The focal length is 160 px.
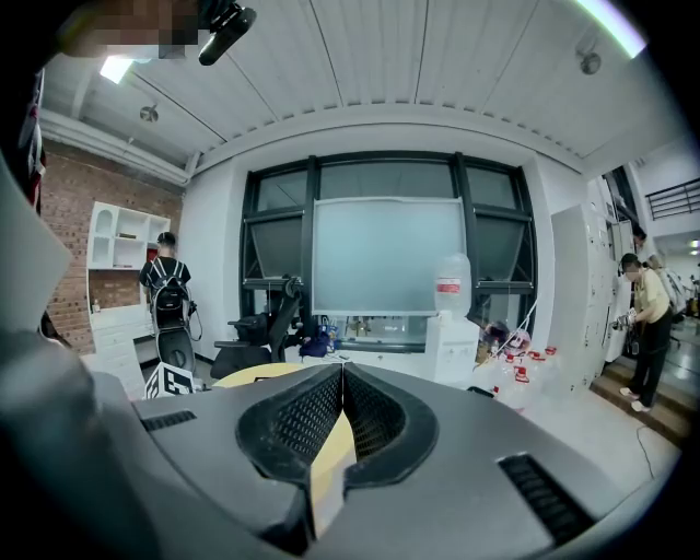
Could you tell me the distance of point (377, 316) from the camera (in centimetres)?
178.5

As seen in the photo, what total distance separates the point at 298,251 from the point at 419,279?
134.7 cm

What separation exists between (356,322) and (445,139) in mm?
2173

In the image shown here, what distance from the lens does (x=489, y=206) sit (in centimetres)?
131.6

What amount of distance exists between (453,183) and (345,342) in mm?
2158

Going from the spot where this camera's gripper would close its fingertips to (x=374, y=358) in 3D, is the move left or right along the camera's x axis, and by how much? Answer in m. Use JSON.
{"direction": "right", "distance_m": 0.259}

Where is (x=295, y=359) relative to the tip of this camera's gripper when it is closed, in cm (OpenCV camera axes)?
(-47.5, 66.4, 130.8)

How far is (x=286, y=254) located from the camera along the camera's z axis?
73.56 inches

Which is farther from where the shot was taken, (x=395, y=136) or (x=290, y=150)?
(x=290, y=150)

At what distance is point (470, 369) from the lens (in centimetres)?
92.7

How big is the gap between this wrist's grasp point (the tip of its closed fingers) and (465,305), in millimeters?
1171

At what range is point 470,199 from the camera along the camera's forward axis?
52.87 inches

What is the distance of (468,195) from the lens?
53.01 inches

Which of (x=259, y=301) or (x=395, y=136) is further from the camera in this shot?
(x=259, y=301)

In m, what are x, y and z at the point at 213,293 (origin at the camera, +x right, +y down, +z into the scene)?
(-1.507, 0.132, 1.561)

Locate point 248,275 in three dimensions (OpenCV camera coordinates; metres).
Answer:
(-1.217, -0.084, 1.856)

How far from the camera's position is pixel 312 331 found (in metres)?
1.703

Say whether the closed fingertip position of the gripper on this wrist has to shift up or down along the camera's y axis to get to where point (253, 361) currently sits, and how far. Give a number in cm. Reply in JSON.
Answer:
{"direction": "down", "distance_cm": 60.7}

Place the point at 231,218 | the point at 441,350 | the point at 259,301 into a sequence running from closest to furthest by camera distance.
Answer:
the point at 441,350
the point at 231,218
the point at 259,301

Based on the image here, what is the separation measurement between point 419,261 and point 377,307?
625 mm

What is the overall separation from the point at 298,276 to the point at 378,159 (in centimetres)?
163.9

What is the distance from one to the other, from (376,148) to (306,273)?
155.1cm

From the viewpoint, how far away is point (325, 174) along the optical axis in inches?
68.99

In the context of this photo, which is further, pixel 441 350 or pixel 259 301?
pixel 259 301

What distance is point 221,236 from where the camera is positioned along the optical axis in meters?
1.525

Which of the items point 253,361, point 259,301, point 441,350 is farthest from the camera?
point 259,301

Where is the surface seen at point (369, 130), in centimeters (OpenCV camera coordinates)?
(20.2, -144.9, 125.3)
